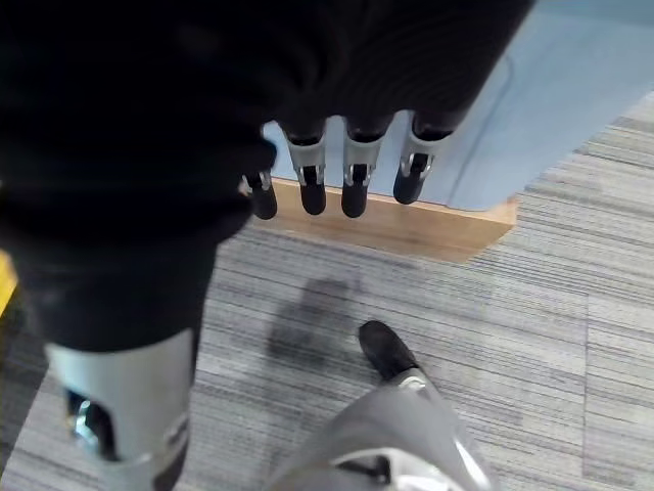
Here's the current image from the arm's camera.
The surface at (512, 292) or the surface at (142, 283): which one is farther away from the camera?
=> The surface at (512, 292).
The surface at (142, 283) from the surface at (512, 292), distance? Answer in centimeters.
=> About 65.0 cm.
From the viewpoint of this shot, is the surface at (548, 278) under 30 cm away? (Y/N)
=> N.
How far back from the lens is the surface at (522, 375)? Answer in centimeters.
=> About 54.4 cm.
